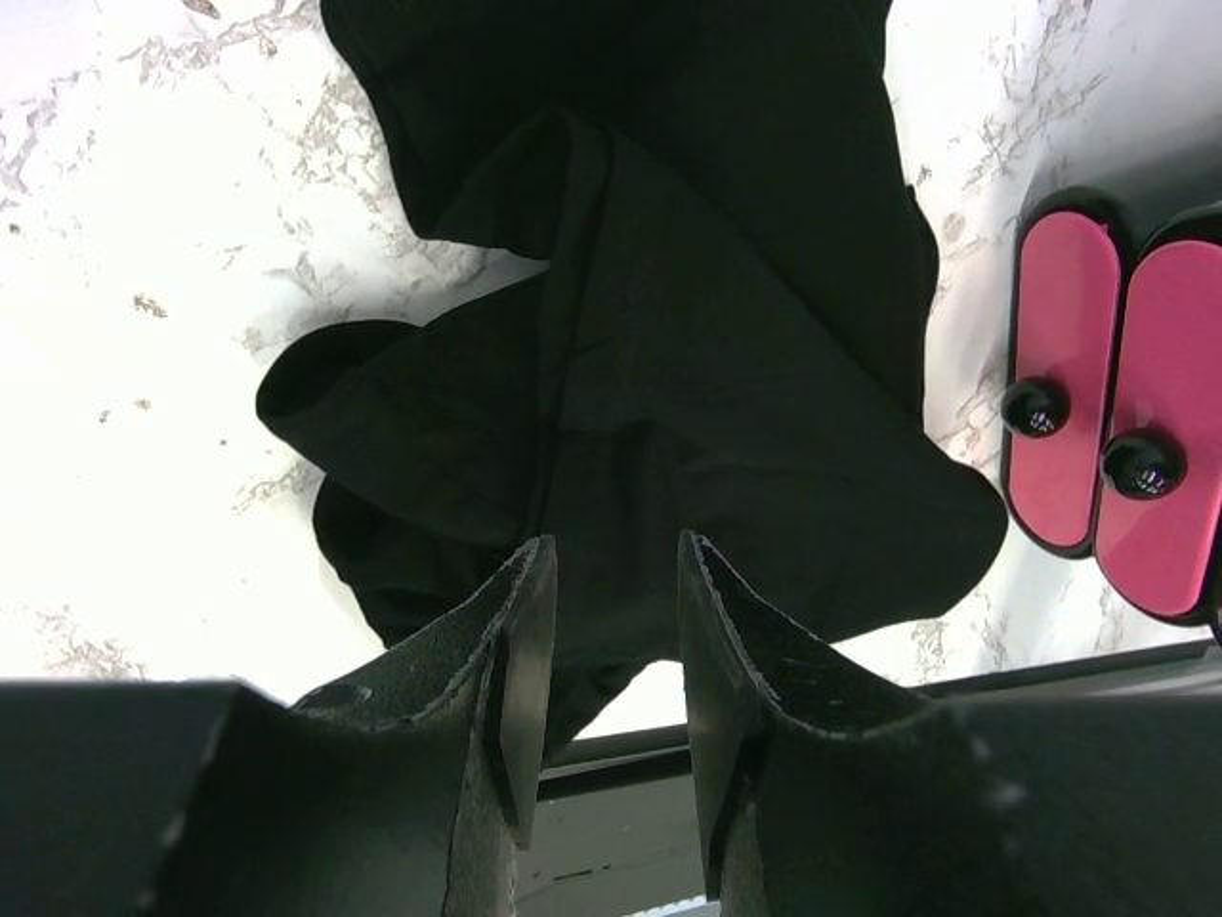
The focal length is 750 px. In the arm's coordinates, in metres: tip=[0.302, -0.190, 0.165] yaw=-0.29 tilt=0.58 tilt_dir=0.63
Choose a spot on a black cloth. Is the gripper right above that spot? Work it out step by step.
Black cloth: pixel (707, 371)
Where the gripper would land: (479, 373)
Error right in the image: about 0.067 m
Error up in the image: about 0.003 m
Image right, in the arm's axes = (cos(yaw), sin(yaw)) = (cos(-0.29), sin(-0.29)) = (0.958, -0.286)
Image up, in the arm's axes = (-sin(yaw), cos(yaw)) = (0.286, 0.958)
Move = error right * image right + error up * image up = 0.067 * (0.958, -0.286) + 0.003 * (0.286, 0.958) = (0.065, -0.016) m
New position = tip + move = (0.302, -0.190) + (0.065, -0.016) = (0.367, -0.206) m
Length of the move = sqrt(0.065^2 + (-0.016)^2) = 0.067 m
Lined up (within 0.02 m)? 0.067 >= 0.02, so no
